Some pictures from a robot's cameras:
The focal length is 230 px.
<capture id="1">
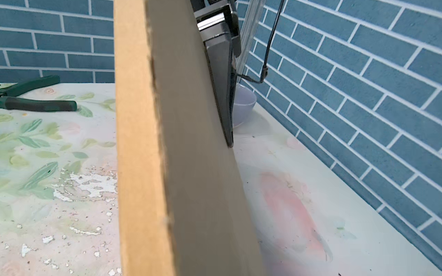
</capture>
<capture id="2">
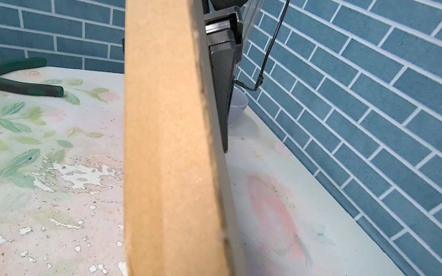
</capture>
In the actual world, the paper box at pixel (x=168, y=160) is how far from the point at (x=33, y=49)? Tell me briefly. roughly 657 millimetres
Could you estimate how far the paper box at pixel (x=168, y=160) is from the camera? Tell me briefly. I'd say 81 millimetres.
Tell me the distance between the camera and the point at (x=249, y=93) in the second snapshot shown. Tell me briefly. Somewhere near 806 millimetres.
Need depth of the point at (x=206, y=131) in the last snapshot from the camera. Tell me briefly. Maybe 80 millimetres.
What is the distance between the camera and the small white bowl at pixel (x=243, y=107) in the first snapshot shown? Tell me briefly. Somewhere near 528 millimetres.
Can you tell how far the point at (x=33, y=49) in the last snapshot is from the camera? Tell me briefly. Close to 528 millimetres.
